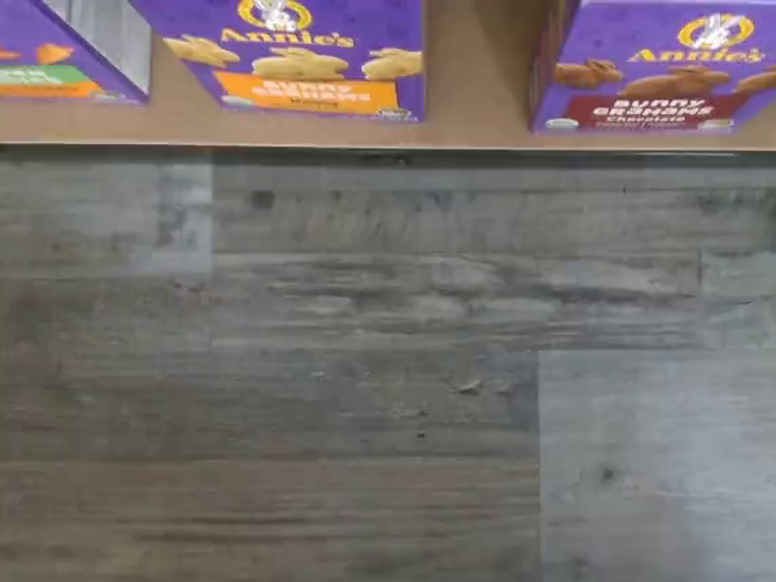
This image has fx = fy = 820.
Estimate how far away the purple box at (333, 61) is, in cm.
46.2
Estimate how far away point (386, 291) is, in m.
0.622
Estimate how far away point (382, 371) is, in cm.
61.9
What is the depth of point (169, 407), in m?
0.616
